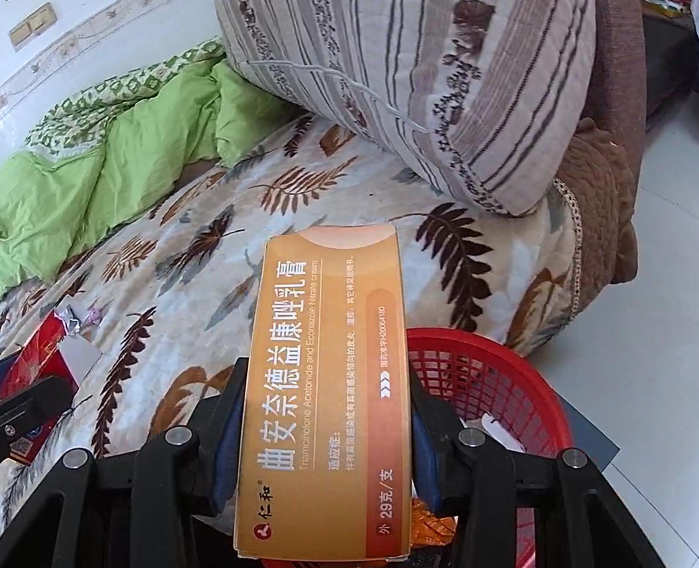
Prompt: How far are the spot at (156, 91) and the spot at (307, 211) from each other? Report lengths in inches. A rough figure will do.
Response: 27 in

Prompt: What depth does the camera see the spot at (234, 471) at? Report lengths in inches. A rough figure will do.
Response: 3 in

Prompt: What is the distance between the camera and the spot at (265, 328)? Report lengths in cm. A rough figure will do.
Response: 11 cm

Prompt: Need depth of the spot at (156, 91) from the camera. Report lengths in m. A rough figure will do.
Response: 0.76 m

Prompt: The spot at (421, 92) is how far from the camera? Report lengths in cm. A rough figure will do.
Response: 26 cm

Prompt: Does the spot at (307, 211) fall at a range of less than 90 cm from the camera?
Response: Yes

